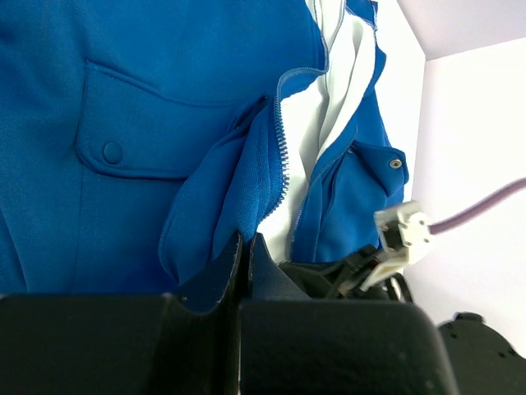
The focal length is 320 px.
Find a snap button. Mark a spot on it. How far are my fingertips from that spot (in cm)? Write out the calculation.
Where the fingertips would meet: pixel (248, 237), depth ≈ 14.9 cm
Snap button: pixel (112, 151), depth ≈ 20.4 cm
Ahead = object depth - fingertip depth = 20.4 - 14.9 = 5.5 cm
Right of the fingertips ≈ -9.0 cm
Down from the fingertips ≈ -4.8 cm
Straight-line distance = √(ahead² + right² + down²) = √(5.5² + (-9.0)² + (-4.8)²) = 11.6 cm
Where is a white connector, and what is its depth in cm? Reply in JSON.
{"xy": [406, 239], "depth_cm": 24.4}
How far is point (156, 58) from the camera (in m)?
0.227
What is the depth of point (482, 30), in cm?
69.6
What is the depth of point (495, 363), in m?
0.189
